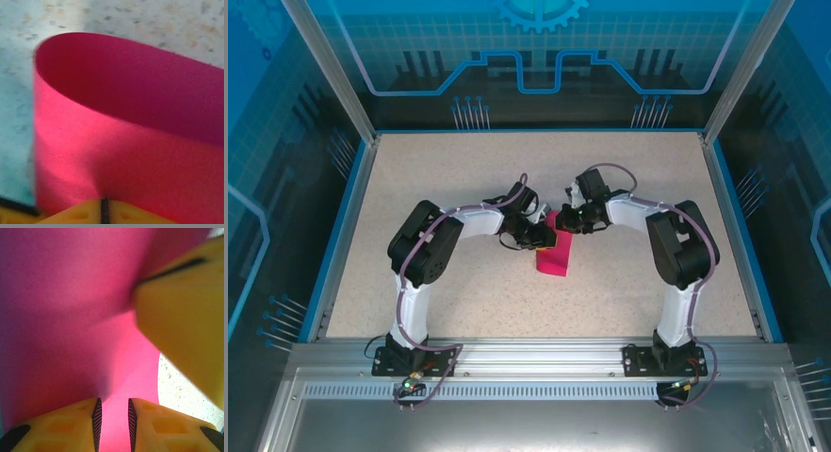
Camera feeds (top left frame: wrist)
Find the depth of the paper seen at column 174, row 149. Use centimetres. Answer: 7.6
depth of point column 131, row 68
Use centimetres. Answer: 9.3
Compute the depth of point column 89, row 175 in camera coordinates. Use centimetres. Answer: 9.0
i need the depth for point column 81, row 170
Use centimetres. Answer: 9.1
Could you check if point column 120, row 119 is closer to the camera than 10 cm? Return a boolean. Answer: True
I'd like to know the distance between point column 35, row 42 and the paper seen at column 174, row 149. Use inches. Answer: 3.2
